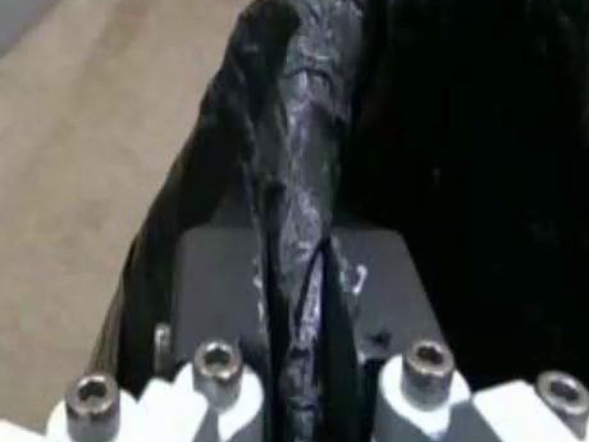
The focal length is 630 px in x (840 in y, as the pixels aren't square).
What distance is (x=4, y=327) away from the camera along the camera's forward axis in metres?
0.526

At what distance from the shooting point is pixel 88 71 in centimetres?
78.7

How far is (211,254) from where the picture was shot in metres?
0.102

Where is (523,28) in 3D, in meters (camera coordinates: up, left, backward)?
(0.043, -0.068, -0.195)

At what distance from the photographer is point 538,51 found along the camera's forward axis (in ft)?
0.658

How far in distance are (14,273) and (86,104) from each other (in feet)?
0.765

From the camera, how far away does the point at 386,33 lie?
15.7 centimetres

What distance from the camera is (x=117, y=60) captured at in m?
0.821

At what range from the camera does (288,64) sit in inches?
4.87

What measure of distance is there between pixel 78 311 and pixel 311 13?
1.589 ft

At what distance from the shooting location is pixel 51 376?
0.513 meters

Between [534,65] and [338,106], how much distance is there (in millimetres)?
102

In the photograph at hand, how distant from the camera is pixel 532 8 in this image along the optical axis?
7.51 inches

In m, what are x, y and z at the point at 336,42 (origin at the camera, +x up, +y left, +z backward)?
(0.028, -0.009, -0.133)

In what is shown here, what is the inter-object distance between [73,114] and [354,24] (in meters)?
0.653

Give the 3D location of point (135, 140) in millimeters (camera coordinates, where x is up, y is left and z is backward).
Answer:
(73, 190, -734)

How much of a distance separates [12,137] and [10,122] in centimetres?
2.1
